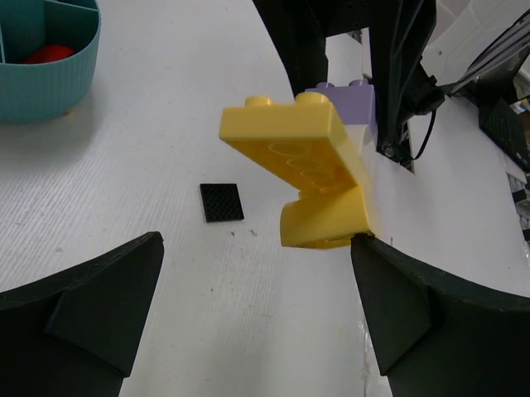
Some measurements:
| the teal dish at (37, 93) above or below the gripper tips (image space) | above |
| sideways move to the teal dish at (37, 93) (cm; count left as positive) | 18.5 |
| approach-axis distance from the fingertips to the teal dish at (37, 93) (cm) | 15.8 |
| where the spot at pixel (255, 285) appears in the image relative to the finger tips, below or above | below |
